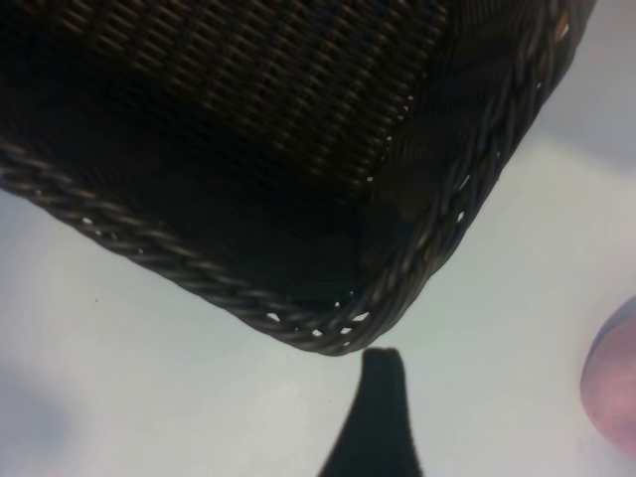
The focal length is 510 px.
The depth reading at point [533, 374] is 25.4 centimeters.
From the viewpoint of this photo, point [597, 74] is 23.3 centimeters away.
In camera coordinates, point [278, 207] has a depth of 24.3 centimeters.
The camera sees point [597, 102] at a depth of 23.4 centimeters.
